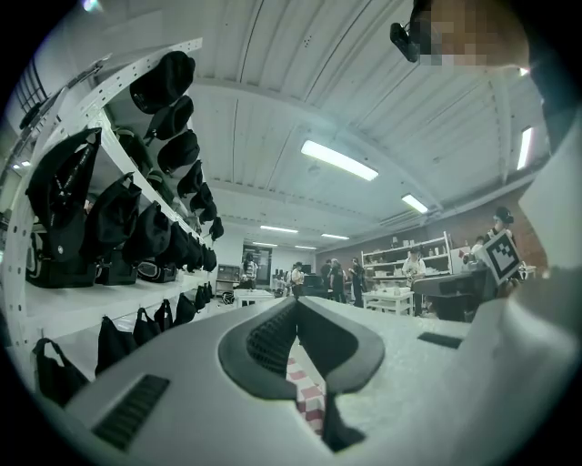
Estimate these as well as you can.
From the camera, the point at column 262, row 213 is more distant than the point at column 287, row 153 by two hundred twelve centimetres.
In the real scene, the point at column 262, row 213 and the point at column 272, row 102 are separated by three hundred nineteen centimetres, point to point.
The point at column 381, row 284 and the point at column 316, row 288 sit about three hundred twenty-four centimetres from each other.
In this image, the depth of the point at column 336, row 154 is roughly one hundred forty-seven centimetres.
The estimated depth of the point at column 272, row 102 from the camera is one hundred four centimetres.
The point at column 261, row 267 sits four hundred seventy-five centimetres from the camera.
